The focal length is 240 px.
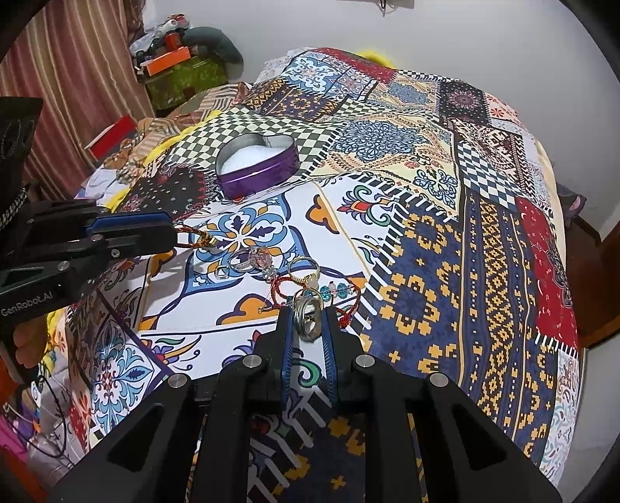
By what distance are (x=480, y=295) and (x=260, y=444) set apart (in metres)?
0.173

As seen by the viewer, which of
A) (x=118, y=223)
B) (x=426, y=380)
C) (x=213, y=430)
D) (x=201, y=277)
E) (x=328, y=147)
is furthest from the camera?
(x=328, y=147)

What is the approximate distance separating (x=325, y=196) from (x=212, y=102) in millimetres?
1009

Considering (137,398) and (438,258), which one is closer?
(137,398)

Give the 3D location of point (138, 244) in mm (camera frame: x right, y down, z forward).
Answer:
(-92, -4, 107)

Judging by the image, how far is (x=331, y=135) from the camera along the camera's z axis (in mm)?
304

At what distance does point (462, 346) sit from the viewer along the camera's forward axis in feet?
0.378

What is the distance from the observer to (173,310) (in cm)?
12.6

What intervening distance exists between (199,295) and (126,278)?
0.069 m

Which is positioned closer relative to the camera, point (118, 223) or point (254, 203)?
point (118, 223)

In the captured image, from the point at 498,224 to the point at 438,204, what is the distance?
8.3 cm

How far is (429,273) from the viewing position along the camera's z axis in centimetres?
15.3

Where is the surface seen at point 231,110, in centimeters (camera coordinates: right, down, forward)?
(-15.1, -27.9, 39.9)

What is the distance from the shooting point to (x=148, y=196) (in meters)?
0.274

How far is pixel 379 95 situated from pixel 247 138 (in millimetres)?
384

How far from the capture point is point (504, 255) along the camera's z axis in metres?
0.171

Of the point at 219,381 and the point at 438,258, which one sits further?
the point at 438,258

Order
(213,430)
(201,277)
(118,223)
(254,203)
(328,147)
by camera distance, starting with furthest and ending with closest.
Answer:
(328,147) → (254,203) → (201,277) → (118,223) → (213,430)

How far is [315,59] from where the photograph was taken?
0.475 m

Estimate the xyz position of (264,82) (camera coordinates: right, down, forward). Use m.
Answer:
(-0.111, -0.426, 0.491)

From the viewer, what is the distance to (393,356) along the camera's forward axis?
11.2 cm

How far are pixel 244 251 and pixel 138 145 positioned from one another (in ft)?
2.930

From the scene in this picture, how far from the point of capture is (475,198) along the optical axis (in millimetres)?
224
